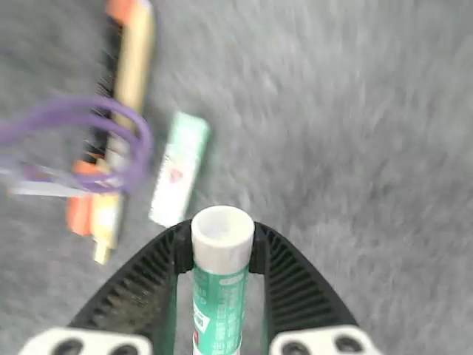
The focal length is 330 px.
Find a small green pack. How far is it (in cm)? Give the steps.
Position in the image: (178, 170)
Edge pixels: (160, 166), (197, 175)
Size in the image = sqrt((197 - 160)**2 + (175 - 166)**2) = 38 px
Actual size ~ 2.1 cm
Depth = focal length * actual size / size in the image = 330 * 2.1 / 38 = 18.2 cm
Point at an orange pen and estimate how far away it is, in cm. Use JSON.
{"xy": [83, 213], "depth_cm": 19.3}
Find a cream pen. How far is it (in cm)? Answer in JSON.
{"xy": [137, 55], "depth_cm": 18.3}
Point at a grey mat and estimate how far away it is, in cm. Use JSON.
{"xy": [355, 111], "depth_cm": 19.6}
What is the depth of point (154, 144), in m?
0.198
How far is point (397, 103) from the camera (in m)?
0.195
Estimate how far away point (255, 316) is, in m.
0.206
